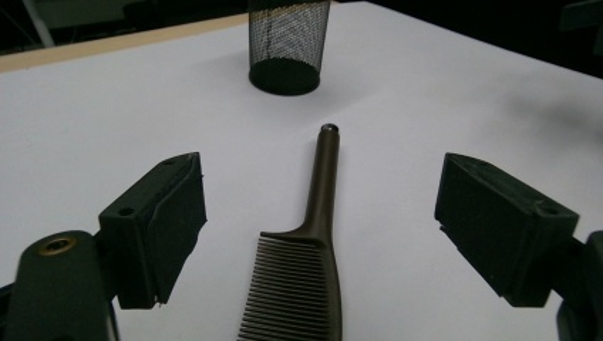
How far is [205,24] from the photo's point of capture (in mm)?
518

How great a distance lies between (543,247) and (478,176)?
0.023 meters

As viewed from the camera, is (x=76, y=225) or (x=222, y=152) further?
(x=222, y=152)

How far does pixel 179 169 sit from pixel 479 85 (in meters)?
0.429

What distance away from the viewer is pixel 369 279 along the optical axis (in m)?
0.187

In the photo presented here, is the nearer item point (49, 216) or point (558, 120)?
point (49, 216)

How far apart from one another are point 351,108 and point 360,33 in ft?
0.781

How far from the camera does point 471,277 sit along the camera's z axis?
19.5 centimetres

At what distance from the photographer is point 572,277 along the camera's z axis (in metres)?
0.066

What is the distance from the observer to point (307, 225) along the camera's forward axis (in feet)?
0.644

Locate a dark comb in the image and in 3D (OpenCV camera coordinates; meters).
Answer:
(313, 240), at (0.007, 0.043, 0.188)

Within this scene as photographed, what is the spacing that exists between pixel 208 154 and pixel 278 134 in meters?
0.066

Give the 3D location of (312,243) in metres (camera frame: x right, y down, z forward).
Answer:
(0.006, 0.044, 0.187)

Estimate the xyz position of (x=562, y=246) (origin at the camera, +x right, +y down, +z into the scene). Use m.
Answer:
(0.059, 0.017, 0.069)

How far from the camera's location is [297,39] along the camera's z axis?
29.7 cm

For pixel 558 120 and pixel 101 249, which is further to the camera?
pixel 558 120

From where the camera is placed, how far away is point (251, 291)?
0.169 meters

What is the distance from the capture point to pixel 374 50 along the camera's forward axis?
0.454 m
